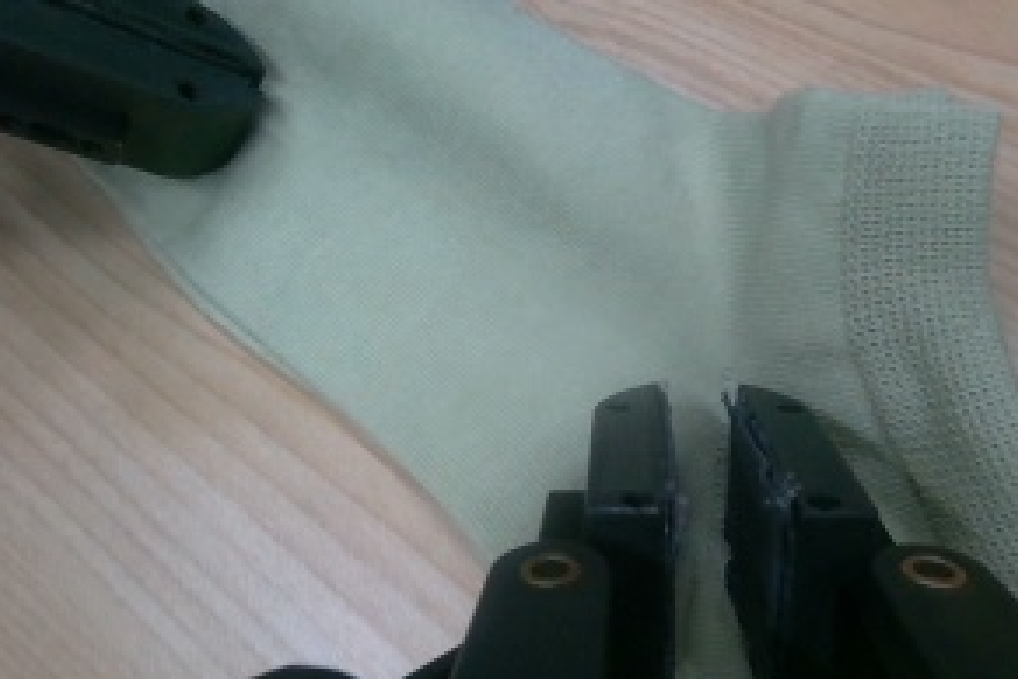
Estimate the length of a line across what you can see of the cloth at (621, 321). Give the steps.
Actual size ≈ 8.3 cm
Opposite edges: (437, 496), (861, 94)
Apparent size = √((861 − 437)² + (496 − 94)²) = 584 px
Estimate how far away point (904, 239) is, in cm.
9.1
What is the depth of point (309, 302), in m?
0.132
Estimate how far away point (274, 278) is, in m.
0.134
